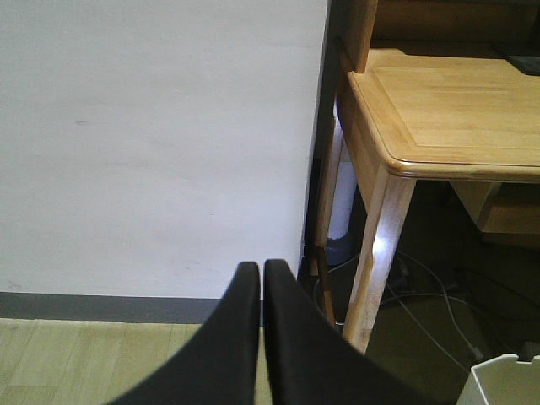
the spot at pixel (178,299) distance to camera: 1.125 meters.
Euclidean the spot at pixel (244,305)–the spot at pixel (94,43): 0.747 meters.
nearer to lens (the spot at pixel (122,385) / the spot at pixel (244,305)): The spot at pixel (244,305).
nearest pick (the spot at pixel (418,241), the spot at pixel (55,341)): The spot at pixel (55,341).
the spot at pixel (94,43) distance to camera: 0.726 meters.
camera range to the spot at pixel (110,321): 1.167 meters.
